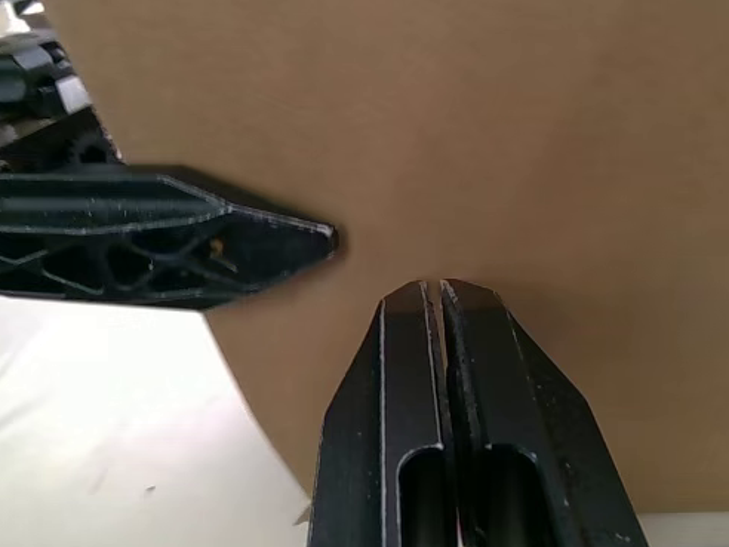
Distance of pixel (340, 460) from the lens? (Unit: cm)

Roughly 6 cm.

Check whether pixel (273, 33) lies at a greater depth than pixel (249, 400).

No.

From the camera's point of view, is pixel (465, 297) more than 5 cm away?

Yes.

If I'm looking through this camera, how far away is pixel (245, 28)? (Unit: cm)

Roughly 9 cm.

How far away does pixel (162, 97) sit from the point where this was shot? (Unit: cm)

Roughly 10 cm.

